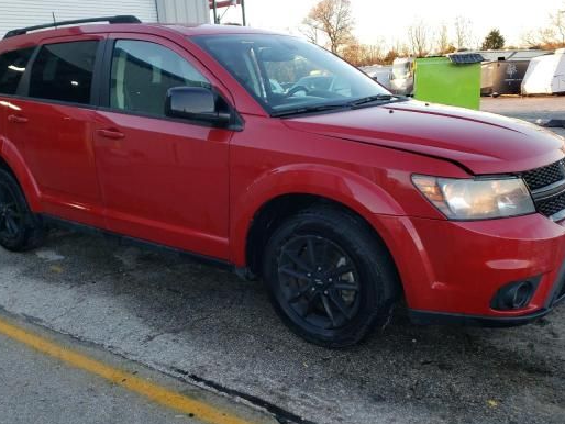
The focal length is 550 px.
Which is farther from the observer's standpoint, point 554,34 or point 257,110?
point 554,34

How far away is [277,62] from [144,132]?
0.98 m

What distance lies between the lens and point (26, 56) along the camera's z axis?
429 centimetres

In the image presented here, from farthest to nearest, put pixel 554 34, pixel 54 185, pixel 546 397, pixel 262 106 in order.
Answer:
pixel 554 34 → pixel 54 185 → pixel 262 106 → pixel 546 397

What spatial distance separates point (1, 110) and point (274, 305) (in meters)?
2.85

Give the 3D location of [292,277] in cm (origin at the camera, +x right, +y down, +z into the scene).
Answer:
(6, 36, 304)

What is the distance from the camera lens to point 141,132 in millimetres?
3412

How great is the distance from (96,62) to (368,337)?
101 inches

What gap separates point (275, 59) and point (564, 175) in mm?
1852

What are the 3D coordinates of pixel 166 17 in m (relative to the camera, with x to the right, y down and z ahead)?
(-2.55, -4.30, 11.99)

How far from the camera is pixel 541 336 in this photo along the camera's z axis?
10.3 feet

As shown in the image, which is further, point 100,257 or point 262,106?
point 100,257

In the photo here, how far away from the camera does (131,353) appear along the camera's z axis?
307cm

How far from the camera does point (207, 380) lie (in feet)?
9.12

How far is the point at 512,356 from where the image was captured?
9.57 ft

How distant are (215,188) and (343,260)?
0.85 meters

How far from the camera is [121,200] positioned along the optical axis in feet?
12.0

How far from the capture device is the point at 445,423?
2.40m

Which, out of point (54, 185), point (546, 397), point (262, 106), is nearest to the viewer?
point (546, 397)

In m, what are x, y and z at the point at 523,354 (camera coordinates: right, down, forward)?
(1.27, 0.75, 2.94)

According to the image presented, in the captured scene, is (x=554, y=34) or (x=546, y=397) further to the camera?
(x=554, y=34)

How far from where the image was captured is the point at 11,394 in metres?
2.70

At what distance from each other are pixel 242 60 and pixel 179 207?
976 mm
